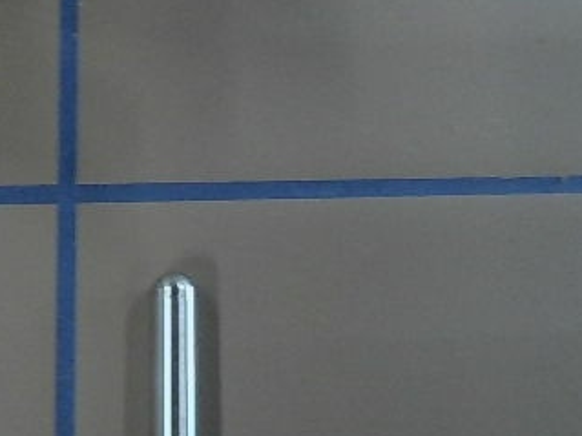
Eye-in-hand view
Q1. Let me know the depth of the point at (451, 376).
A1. 17.7 inches

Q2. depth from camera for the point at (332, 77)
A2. 18.1 inches

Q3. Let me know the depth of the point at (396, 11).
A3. 18.5 inches

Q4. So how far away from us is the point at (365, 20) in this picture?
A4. 18.3 inches

